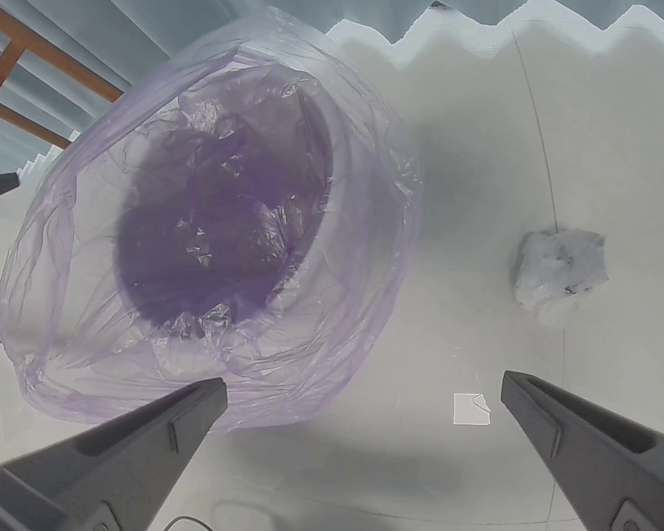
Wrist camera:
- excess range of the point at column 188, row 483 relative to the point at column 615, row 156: 6 inches
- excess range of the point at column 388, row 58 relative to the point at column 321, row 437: 2 inches
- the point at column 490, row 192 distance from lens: 14 inches
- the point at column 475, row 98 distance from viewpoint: 15 inches
